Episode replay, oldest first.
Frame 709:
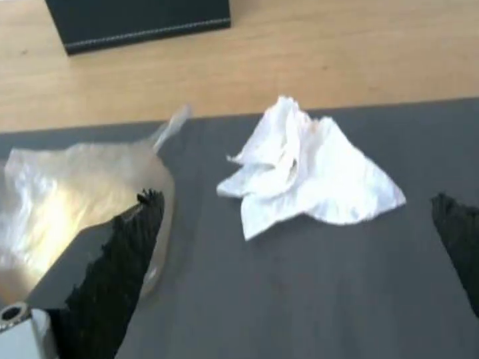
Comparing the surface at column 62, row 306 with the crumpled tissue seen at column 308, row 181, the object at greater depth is the crumpled tissue seen at column 308, row 181.
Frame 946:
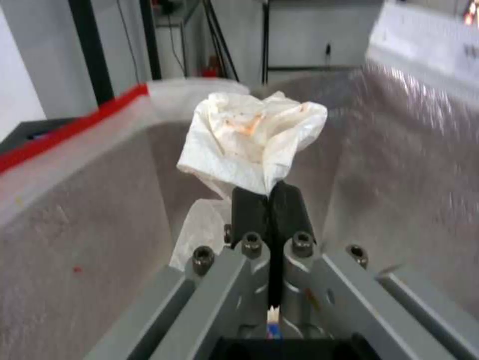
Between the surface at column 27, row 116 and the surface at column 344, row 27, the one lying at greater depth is the surface at column 344, row 27.
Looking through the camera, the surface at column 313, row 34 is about 294.5 cm away.
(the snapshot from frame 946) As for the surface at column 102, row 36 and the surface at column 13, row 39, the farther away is the surface at column 102, row 36.
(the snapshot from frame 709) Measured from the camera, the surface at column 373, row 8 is 41.6 cm away.
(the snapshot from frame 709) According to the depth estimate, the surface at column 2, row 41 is 45.8 cm from the camera.
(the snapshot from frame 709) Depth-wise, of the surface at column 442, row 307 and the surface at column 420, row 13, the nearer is the surface at column 442, row 307.
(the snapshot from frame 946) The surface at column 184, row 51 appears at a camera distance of 174.1 cm.
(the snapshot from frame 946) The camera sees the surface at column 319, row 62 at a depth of 309.4 cm.
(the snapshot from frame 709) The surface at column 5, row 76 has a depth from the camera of 40.0 cm.
